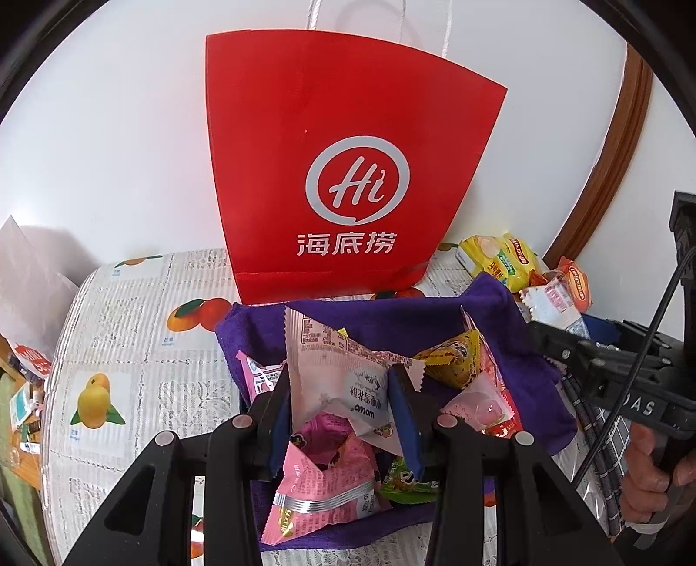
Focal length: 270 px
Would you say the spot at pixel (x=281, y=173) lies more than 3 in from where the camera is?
Yes.
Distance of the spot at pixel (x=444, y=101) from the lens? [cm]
14.3 cm.
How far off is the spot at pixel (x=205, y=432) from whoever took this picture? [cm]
19.4 cm.
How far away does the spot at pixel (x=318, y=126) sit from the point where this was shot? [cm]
15.0 cm.
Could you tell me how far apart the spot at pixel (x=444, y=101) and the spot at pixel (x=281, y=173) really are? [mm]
134 mm.
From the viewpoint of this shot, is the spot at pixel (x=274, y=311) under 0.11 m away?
No.
